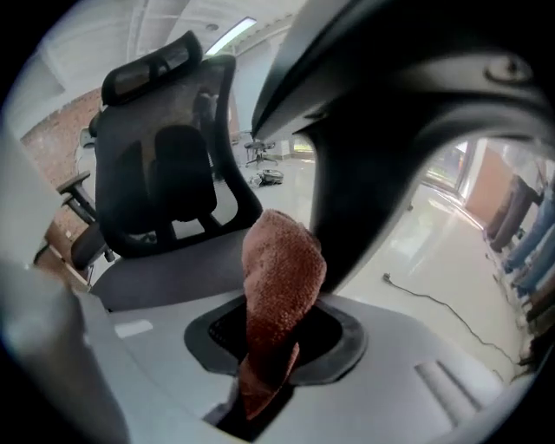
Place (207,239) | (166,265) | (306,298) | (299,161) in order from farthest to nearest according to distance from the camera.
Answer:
(299,161), (207,239), (166,265), (306,298)

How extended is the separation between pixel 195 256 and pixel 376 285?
0.761 metres

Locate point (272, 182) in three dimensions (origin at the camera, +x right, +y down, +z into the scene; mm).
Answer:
(-72, -498, 1562)

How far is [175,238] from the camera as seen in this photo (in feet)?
0.919

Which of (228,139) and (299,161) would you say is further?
(299,161)

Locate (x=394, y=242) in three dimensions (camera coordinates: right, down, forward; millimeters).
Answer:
(785, 131, 716)

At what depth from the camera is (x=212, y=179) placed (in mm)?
256

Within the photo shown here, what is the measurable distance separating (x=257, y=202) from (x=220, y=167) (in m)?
0.110

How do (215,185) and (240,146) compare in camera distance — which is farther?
(240,146)

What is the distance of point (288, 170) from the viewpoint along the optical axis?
2066mm

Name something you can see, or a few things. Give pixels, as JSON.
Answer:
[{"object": "rust-brown cloth", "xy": [278, 277]}]

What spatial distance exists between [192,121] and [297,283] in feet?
1.249

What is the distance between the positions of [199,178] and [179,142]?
0.339ft

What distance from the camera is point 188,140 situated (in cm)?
23.1

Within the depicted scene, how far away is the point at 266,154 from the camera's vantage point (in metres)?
2.524

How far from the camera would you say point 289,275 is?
6.4 centimetres

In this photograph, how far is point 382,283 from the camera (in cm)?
52.9

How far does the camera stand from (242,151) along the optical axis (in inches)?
102.57
